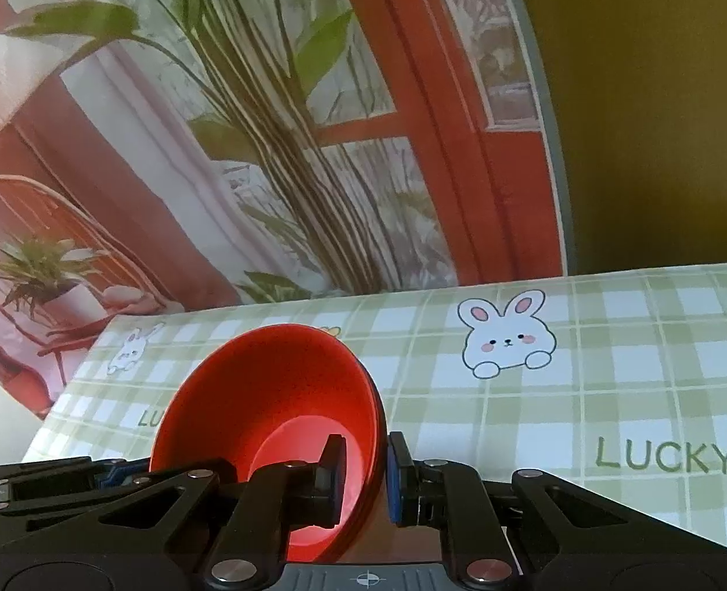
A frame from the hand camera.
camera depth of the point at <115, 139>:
37 cm.
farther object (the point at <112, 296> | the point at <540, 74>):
The point at <112, 296>.
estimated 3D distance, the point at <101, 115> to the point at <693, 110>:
54 cm.
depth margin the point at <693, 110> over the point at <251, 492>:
18 cm.
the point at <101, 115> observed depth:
35 cm.
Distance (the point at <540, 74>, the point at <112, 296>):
62 cm.
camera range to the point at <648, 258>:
37 cm.
